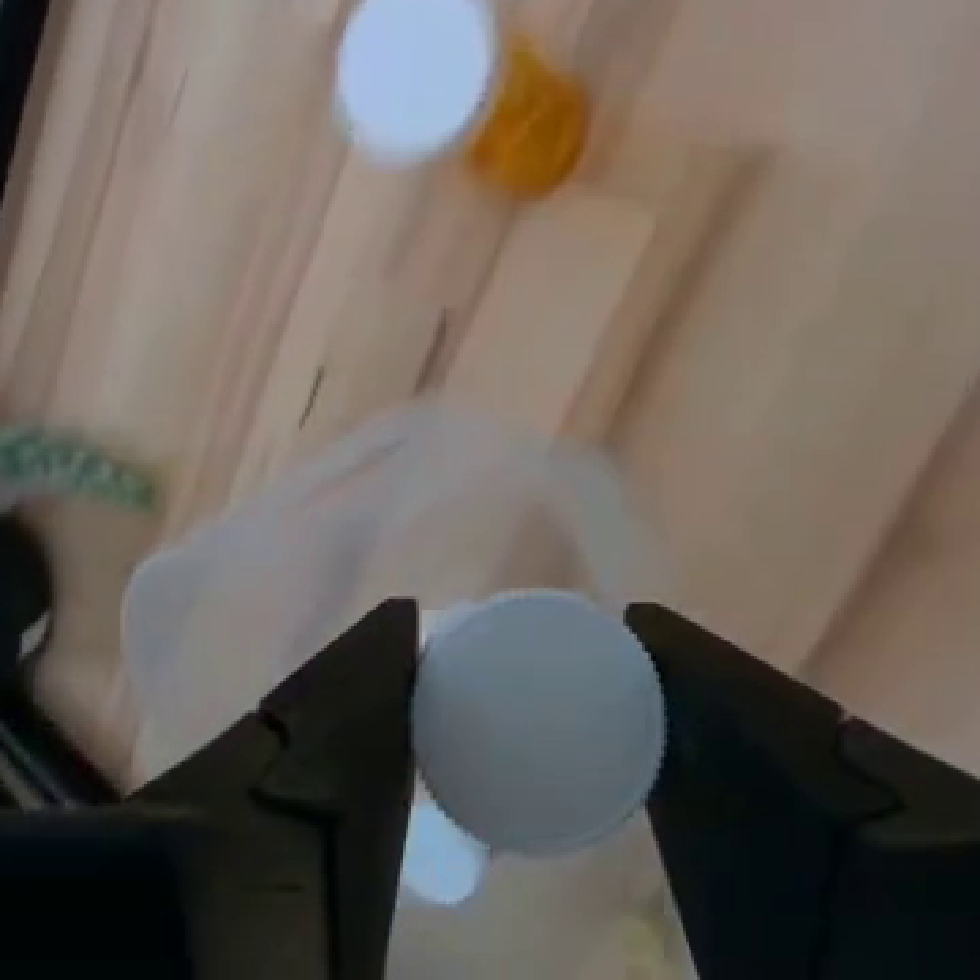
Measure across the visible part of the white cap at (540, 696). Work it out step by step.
Physical span ≈ 2.7 cm
Edges: (540, 592), (540, 853)
Span in pixels = 853 - 592 = 261 px
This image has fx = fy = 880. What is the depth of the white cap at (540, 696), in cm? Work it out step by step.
Distance = focal length * physical span / span in pixels = 880 * 2.7 / 261 = 9.1 cm
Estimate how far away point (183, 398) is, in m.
0.358
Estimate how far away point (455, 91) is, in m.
0.214
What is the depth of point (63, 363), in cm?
39.0
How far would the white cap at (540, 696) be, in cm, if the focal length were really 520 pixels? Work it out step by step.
Distance = focal length * physical span / span in pixels = 520 * 2.7 / 261 = 5.4 cm
